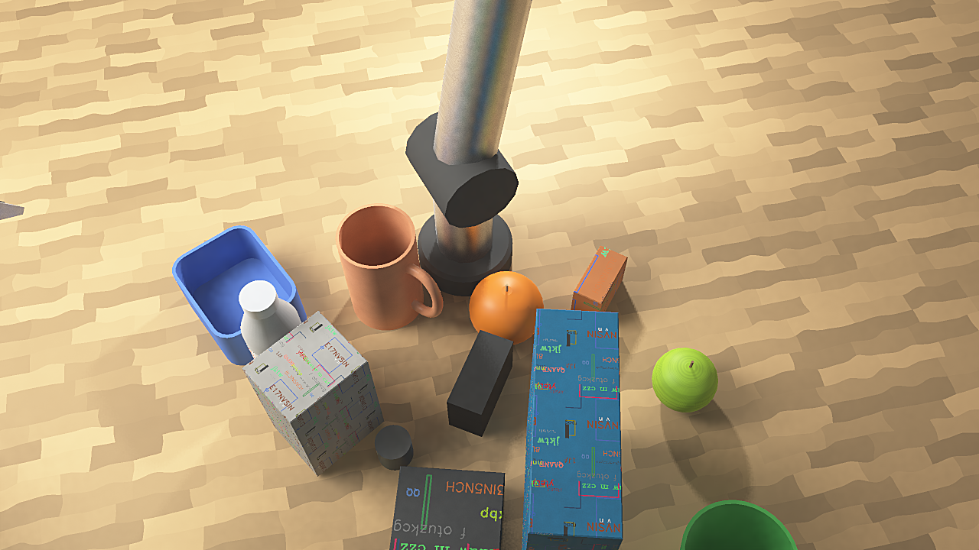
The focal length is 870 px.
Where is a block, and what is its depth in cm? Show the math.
Position in the image: (480, 383)
Edge pixels: (460, 428), (499, 337)
Apparent span = sqrt((499 - 460)^2 + (428 - 337)^2) = 99 px
True span ≈ 9.1 cm
Depth = focal length * true span / apparent span = 870 * 9.1 / 99 = 80.0 cm
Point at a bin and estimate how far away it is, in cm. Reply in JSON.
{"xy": [223, 283], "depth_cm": 89.3}
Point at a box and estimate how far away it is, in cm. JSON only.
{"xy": [600, 281], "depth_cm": 84.3}
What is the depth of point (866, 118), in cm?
101.3
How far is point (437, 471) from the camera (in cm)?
75.0
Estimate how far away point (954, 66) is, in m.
1.058
